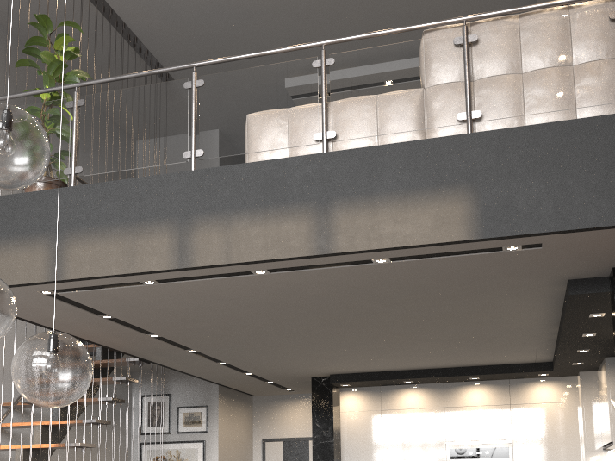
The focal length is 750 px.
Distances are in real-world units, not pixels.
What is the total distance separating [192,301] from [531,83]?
101 inches

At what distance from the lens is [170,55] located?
8.61 m

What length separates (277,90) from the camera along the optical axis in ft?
15.7

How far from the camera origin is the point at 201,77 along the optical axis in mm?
4967

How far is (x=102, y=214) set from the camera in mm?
4774

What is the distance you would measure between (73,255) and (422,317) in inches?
102

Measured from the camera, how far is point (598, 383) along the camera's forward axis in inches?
304

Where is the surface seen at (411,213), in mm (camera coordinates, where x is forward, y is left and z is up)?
(4207, -568, 90)

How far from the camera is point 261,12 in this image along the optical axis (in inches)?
312

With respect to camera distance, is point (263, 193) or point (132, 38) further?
point (132, 38)

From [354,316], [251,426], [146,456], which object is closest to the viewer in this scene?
[354,316]

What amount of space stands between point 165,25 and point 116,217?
389 cm

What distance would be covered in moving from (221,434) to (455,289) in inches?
195

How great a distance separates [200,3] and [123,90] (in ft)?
9.74

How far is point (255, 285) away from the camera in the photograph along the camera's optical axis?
487 cm

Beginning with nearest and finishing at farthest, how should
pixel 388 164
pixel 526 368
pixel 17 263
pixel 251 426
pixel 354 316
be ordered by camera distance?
pixel 388 164, pixel 17 263, pixel 354 316, pixel 526 368, pixel 251 426

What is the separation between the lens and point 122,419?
9104 millimetres

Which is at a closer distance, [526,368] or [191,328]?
[191,328]

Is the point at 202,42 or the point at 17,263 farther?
the point at 202,42

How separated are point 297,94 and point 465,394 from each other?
4862mm

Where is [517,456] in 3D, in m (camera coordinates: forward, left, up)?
(7.99, -2.33, -2.46)

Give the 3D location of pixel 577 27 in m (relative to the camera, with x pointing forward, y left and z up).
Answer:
(4.36, -1.47, 1.08)

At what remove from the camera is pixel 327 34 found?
8251 millimetres
